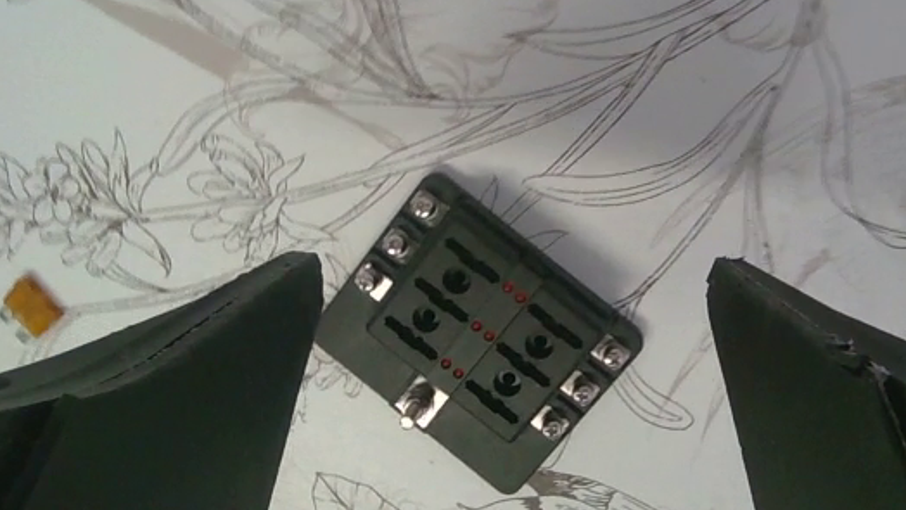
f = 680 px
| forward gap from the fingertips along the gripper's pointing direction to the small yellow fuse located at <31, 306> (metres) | 0.037 |
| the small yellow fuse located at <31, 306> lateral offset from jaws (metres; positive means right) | -0.167 |
